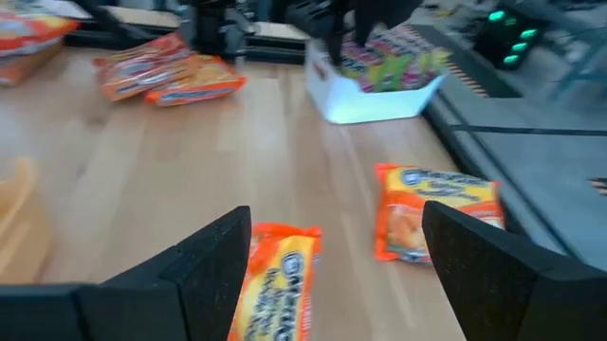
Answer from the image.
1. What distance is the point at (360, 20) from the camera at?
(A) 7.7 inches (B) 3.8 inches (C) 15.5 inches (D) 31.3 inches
(C) 15.5 inches
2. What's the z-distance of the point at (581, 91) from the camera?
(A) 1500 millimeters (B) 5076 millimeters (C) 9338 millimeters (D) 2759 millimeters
(D) 2759 millimeters
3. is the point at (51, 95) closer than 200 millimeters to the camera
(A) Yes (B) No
(B) No
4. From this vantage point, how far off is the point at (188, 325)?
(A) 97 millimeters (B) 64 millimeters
(B) 64 millimeters
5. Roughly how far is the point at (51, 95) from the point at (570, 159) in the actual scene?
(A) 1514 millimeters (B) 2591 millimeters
(B) 2591 millimeters
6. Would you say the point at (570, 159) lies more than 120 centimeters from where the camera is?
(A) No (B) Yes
(B) Yes
